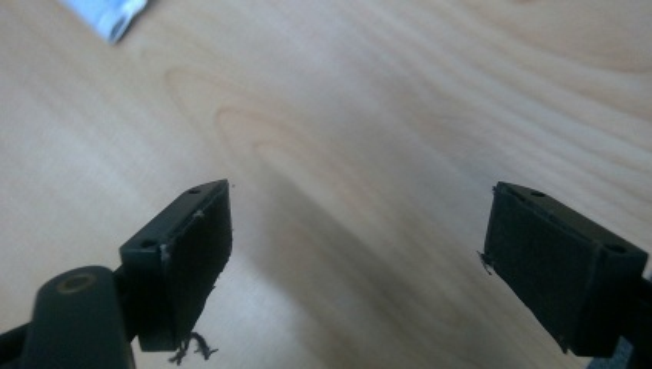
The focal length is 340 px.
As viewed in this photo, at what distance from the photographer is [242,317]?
0.131m

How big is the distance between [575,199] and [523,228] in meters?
0.073

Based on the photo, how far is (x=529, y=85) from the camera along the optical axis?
13.9 cm

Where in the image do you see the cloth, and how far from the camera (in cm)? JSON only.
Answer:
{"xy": [108, 19], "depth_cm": 15.0}

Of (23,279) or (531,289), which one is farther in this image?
(23,279)

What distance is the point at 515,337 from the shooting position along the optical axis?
12.7cm

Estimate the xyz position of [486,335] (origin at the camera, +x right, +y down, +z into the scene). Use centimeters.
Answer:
(6.2, 5.8, 12.7)

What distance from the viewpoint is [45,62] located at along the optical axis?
0.148 meters

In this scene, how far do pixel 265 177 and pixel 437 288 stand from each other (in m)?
0.081

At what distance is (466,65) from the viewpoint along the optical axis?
5.56 inches

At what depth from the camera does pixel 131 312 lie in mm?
63

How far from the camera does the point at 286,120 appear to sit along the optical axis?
0.140 metres

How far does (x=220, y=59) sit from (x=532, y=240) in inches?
5.28

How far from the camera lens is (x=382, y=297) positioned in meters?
0.130

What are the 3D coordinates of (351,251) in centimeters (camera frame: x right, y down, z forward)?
(1.0, 2.7, 13.3)

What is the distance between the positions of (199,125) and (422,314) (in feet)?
0.390

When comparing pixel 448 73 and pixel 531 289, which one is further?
pixel 448 73
